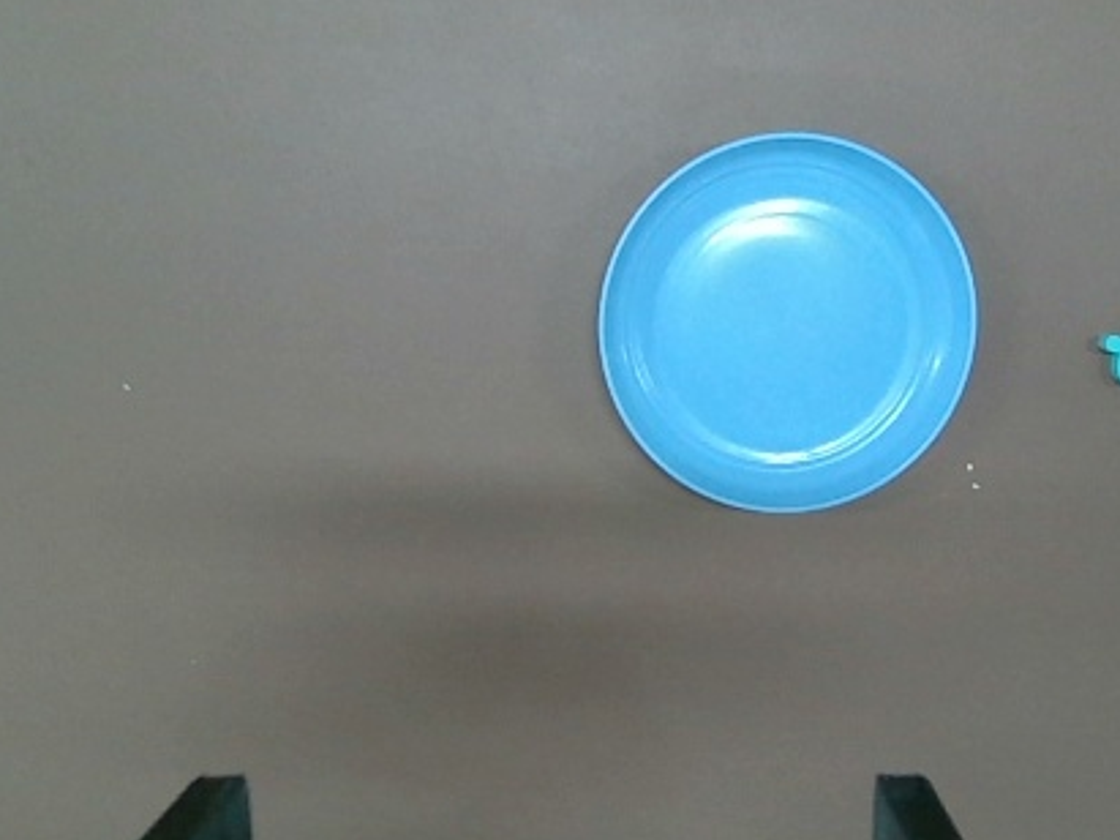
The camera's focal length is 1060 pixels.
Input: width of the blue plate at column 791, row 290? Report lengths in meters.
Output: about 0.196 meters
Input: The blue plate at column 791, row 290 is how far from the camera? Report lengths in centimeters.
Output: about 56.2 centimeters
